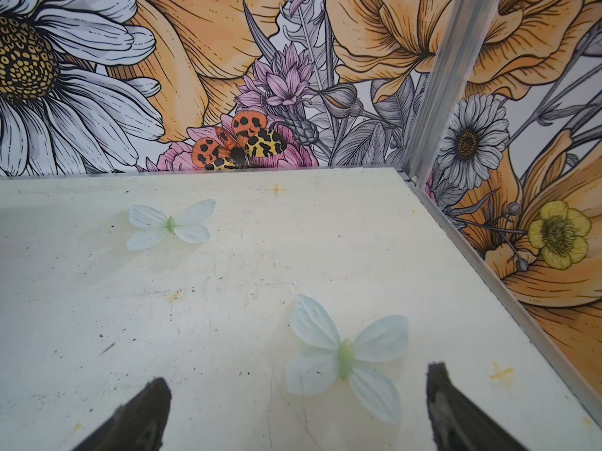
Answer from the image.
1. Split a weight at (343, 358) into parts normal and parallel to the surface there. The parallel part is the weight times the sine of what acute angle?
1°
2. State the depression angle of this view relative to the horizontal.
39°
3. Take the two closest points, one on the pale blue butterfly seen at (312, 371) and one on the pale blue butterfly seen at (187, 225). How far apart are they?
0.128 m
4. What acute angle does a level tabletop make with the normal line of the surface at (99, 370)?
90°
